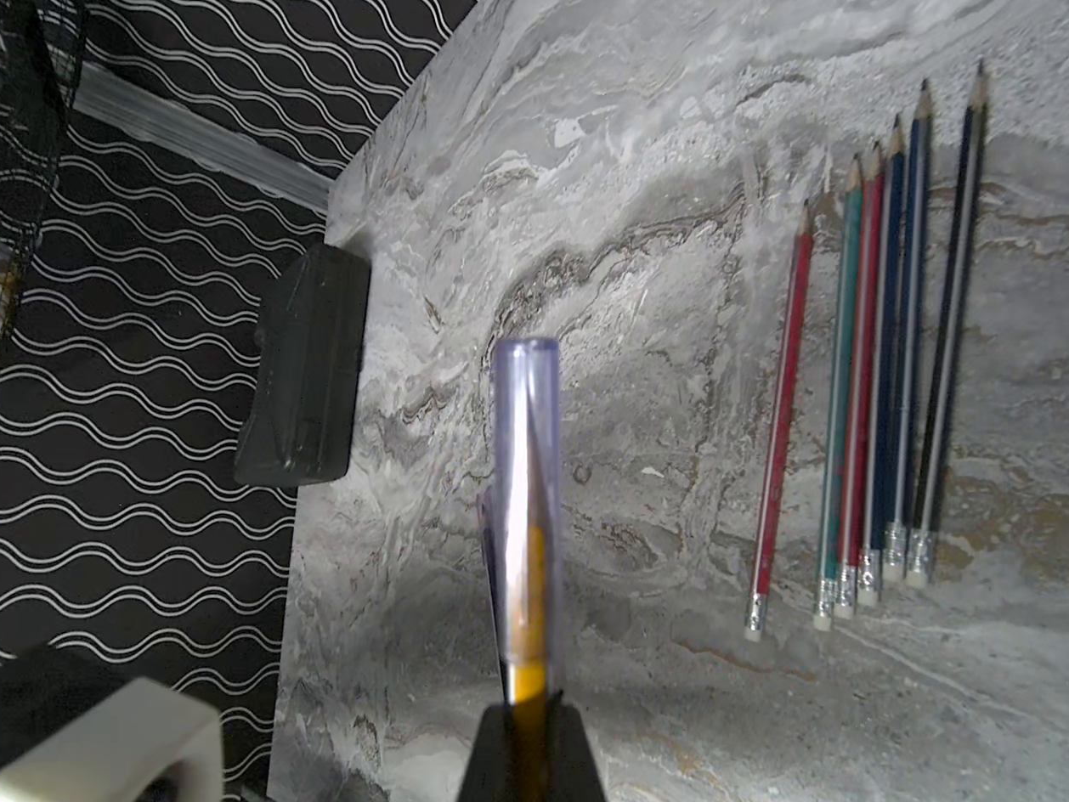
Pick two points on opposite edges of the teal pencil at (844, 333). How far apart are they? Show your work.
Real span ≈ 18.6 cm
Edge pixels: (825, 630), (856, 156)
Span in the image = √((856 - 825)² + (630 - 156)²) = 475 px
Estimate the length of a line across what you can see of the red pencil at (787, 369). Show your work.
Real span ≈ 18.3 cm
Edge pixels: (753, 639), (809, 204)
Span in the image = √((809 - 753)² + (639 - 204)²) = 439 px
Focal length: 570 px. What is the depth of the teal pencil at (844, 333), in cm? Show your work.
Distance from the camera = focal length × real span / span in the image = 570 × 18.6 / 475 = 22.3 cm
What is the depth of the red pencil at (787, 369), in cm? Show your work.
Distance from the camera = focal length × real span / span in the image = 570 × 18.3 / 439 = 23.8 cm
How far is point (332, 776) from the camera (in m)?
0.49
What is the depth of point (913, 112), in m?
0.23
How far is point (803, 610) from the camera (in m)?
0.23
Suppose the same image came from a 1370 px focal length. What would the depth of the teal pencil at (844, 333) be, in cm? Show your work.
Distance from the camera = focal length × real span / span in the image = 1370 × 18.6 / 475 = 53.6 cm
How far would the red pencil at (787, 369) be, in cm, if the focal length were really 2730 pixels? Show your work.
Distance from the camera = focal length × real span / span in the image = 2730 × 18.3 / 439 = 113.8 cm
